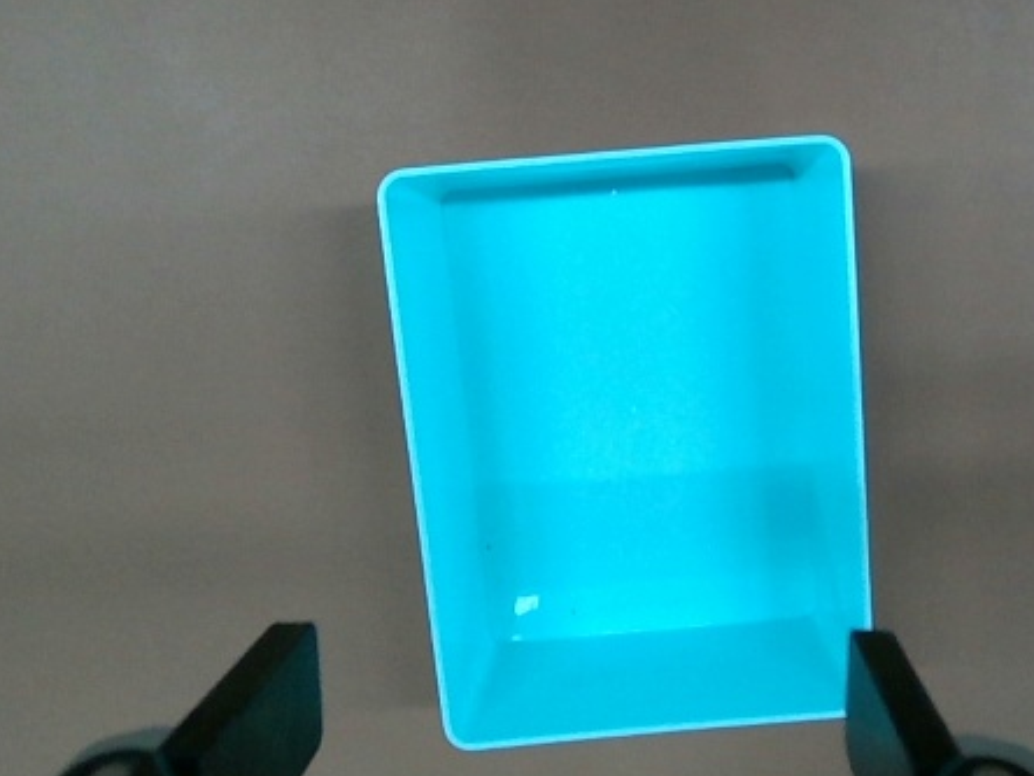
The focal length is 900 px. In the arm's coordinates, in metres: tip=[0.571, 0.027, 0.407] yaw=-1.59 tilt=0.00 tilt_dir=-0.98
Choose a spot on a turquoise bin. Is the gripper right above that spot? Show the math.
Turquoise bin: pixel (627, 322)
Going straight down, the gripper lands at: (625, 342)
Offset right in the picture ≈ 0.002 m
Offset up in the picture ≈ 0.013 m
Picture right, in the arm's axes = (cos(yaw), sin(yaw)) = (cos(-1.59), sin(-1.59)) = (-0.019, -1.000)
Picture up, in the arm's axes = (-sin(yaw), cos(yaw)) = (1.000, -0.019)
Move = offset right · picture right + offset up · picture up = 0.002 · (-0.019, -1.000) + 0.013 · (1.000, -0.019) = (0.013, -0.002) m
Goal = tip + move = (0.571, 0.027) + (0.013, -0.002) = (0.584, 0.025) m
Length of the move = √(0.013² + (-0.002)²) = 0.013 m
Lined up (within 0.02 m)? 0.013 < 0.02, so yes
